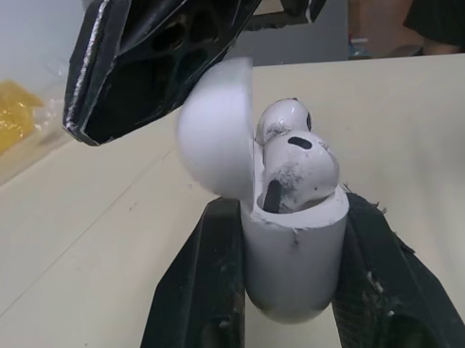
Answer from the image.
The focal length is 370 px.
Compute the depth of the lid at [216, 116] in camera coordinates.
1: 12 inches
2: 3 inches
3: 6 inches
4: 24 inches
2: 3 inches
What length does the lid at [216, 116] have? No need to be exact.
1 inch.
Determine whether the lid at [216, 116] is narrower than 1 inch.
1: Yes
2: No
1: Yes
